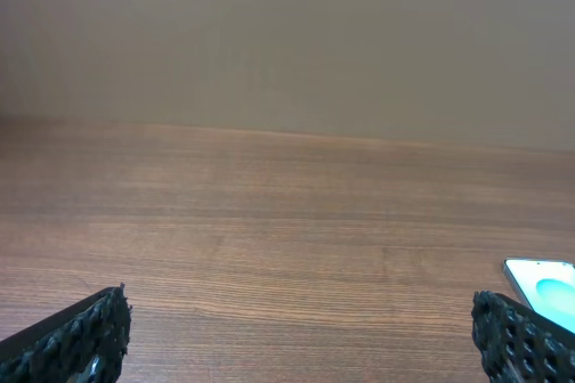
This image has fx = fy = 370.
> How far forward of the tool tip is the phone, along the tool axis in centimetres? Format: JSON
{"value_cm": 18.1}
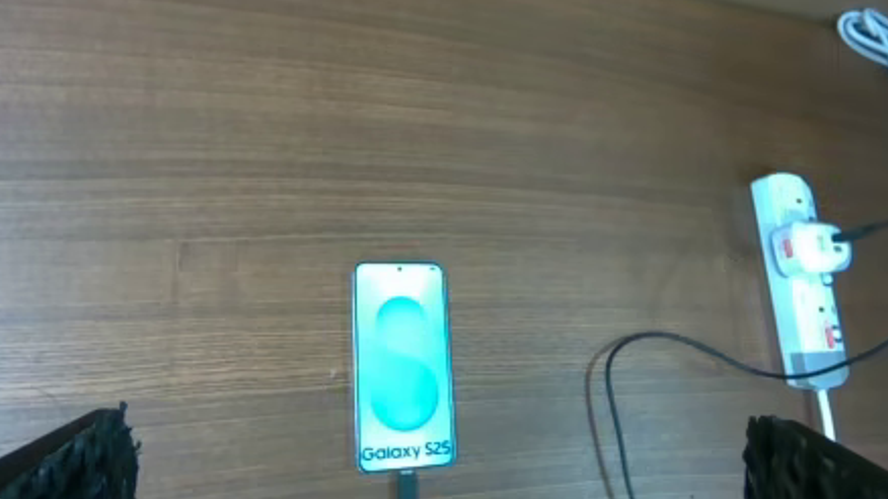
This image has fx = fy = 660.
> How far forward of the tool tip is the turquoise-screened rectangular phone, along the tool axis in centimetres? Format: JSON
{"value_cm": 28.5}
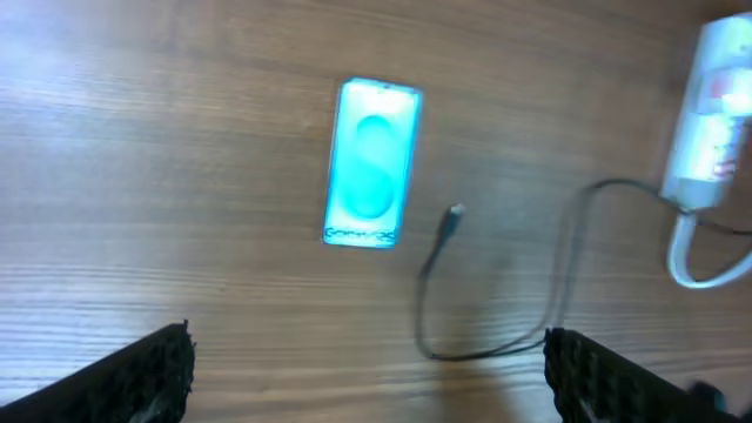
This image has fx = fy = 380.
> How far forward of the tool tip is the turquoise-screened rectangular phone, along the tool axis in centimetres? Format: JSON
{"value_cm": 26.2}
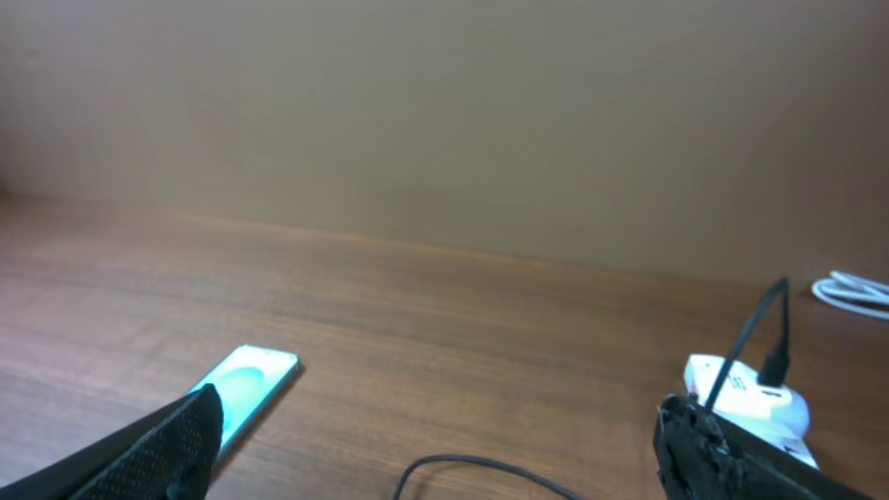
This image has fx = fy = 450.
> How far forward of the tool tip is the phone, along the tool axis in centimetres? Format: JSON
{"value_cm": 23.6}
